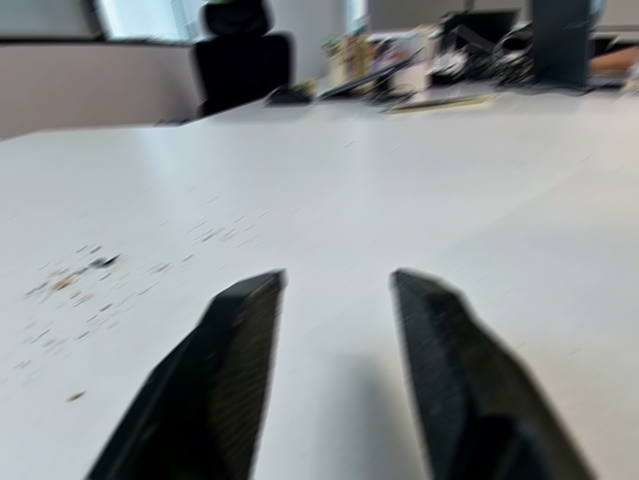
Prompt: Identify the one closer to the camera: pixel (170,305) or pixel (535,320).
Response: Pixel (535,320)

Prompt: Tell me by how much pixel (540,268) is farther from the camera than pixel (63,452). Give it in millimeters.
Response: Approximately 60mm

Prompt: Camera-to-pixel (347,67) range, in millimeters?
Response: Approximately 1126mm

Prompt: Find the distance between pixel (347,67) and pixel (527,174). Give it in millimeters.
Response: Approximately 1078mm

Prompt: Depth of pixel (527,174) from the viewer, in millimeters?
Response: Approximately 261mm

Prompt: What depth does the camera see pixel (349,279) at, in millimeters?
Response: Approximately 160mm

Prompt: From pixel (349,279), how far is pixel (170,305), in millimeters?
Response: Approximately 93mm

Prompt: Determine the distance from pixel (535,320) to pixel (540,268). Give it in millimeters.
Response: Approximately 42mm

